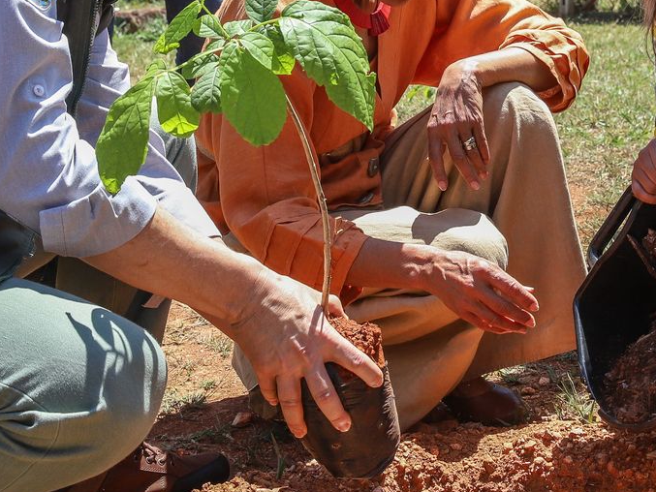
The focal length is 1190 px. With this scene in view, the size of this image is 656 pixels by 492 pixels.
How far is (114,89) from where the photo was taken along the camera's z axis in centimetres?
223

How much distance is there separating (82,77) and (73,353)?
0.50 meters

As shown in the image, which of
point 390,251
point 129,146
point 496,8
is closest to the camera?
point 129,146

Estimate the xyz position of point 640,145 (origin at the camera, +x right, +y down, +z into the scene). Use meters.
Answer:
(1.23, -0.39, 4.64)

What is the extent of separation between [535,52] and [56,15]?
1206 mm

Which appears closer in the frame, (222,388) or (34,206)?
(34,206)

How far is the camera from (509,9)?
2751 millimetres

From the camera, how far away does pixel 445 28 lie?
2.82 metres

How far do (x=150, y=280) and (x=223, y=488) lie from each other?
2.05 ft

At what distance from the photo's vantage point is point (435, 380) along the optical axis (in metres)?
2.44

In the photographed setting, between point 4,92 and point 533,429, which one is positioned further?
point 533,429

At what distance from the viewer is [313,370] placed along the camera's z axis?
1.74 meters

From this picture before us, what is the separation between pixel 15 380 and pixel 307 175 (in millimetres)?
886

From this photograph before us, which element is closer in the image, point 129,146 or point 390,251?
point 129,146

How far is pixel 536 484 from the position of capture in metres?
2.30

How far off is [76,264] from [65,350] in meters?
0.43

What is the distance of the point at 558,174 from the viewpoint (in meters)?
2.50

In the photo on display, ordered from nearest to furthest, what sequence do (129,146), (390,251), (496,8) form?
(129,146)
(390,251)
(496,8)

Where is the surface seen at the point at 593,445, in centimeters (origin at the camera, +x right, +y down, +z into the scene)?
(51, 39, 231)

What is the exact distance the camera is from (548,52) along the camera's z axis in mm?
2640

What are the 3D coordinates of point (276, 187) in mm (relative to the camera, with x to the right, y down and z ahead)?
(-102, -117, 2371)

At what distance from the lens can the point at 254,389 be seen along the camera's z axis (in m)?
2.52

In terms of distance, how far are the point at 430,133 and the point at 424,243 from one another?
257 mm
